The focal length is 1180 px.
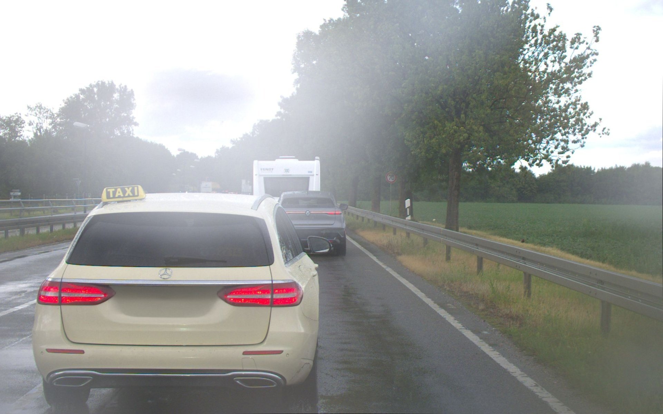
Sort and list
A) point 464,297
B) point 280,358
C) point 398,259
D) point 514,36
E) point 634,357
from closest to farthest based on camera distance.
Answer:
point 280,358 → point 634,357 → point 464,297 → point 398,259 → point 514,36

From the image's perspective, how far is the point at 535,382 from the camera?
366 inches

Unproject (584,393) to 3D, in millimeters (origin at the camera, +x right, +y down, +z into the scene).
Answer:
(1908, 1421, 8862)

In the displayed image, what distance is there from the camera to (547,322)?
42.8 ft

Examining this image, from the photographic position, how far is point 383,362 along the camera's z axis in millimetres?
10428

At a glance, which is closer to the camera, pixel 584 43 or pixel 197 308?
pixel 197 308

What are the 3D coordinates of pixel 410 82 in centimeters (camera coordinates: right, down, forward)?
(311, -461, 4562)

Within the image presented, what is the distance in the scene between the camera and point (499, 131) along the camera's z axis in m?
49.9

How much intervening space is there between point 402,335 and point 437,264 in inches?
390

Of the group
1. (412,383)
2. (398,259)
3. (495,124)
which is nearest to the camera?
(412,383)

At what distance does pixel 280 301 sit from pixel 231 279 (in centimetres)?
32

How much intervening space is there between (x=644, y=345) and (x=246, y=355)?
5797mm

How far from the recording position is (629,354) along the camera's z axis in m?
10.5

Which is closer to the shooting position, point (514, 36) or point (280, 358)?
point (280, 358)

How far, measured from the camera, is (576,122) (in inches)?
1724

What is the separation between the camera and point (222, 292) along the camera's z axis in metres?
7.00

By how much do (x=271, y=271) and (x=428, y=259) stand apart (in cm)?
1735

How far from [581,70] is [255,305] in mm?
37791

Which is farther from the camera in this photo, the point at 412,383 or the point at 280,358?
the point at 412,383

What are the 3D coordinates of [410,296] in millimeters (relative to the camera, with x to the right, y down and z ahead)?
(1150, 1321, 16830)

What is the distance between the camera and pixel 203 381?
689 centimetres

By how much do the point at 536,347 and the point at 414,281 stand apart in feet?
27.8

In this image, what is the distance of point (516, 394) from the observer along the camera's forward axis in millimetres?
8964
